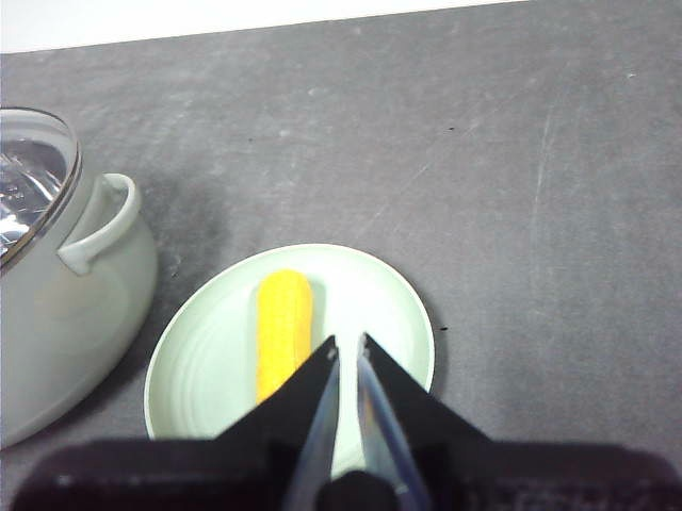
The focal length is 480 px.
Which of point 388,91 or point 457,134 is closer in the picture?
point 457,134

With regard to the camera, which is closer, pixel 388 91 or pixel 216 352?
pixel 216 352

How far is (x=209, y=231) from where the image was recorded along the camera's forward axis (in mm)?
465

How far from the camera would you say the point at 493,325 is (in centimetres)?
35.0

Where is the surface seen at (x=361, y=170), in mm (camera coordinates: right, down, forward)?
(12, -85, 487)

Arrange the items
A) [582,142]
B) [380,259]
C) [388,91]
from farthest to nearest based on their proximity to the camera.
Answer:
1. [388,91]
2. [582,142]
3. [380,259]

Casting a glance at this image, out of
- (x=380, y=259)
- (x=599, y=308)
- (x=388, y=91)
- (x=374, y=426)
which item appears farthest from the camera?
(x=388, y=91)

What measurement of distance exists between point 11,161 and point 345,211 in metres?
0.285

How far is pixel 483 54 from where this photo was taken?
23.23 inches

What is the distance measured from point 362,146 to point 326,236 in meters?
0.131

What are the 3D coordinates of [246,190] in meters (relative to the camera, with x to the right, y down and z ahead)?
(-0.106, -0.066, 0.496)

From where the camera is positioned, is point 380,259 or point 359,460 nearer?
point 359,460

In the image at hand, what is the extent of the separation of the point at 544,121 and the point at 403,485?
0.486 m

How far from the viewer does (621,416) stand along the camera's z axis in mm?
296

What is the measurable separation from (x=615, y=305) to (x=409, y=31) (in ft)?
1.568

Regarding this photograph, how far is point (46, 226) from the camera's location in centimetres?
28.9

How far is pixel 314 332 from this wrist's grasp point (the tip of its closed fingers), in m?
0.236

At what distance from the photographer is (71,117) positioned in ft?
2.146

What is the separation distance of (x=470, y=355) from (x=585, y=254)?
0.127 metres

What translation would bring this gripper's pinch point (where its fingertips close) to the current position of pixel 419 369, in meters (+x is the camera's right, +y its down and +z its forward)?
(0.046, 0.051, 0.183)

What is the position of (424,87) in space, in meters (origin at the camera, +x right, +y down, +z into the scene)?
(0.088, -0.195, 0.565)

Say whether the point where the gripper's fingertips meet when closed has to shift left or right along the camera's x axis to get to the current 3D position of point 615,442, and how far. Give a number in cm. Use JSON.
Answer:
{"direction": "right", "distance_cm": 15.8}

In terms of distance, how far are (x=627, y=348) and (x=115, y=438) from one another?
0.357 m

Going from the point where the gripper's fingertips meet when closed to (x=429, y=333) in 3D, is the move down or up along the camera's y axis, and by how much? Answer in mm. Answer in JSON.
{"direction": "down", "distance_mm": 28}

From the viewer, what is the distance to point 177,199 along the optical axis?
504mm

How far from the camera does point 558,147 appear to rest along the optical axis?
18.13 inches

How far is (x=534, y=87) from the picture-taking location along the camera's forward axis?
0.529 m
